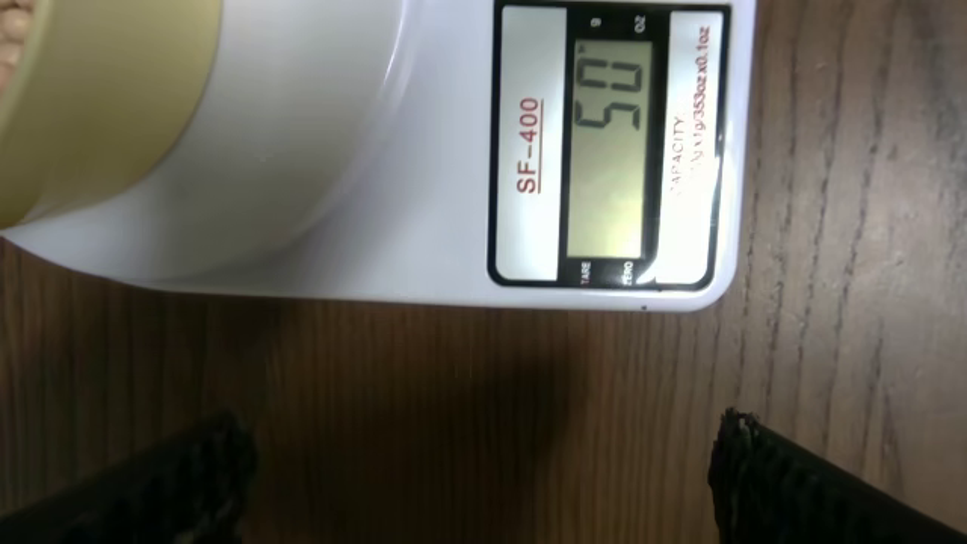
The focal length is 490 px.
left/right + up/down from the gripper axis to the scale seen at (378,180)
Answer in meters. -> Move 0.026 m to the left and 0.040 m up.
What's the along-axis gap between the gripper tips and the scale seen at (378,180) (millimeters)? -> Close to 47 mm.
